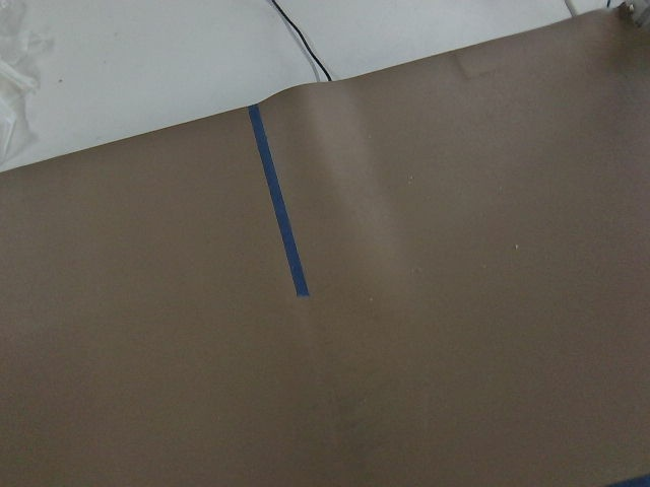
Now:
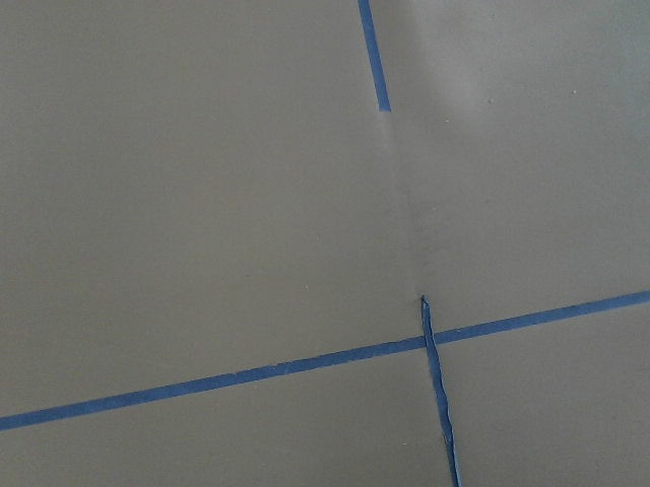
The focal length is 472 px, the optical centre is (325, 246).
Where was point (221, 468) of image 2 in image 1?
out of view
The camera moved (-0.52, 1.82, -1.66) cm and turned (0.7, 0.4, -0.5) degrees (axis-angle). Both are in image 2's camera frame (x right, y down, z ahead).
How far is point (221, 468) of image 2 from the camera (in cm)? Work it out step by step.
Match in image 1: out of view, so can't triangulate
Estimated depth ≈ 37.9 cm
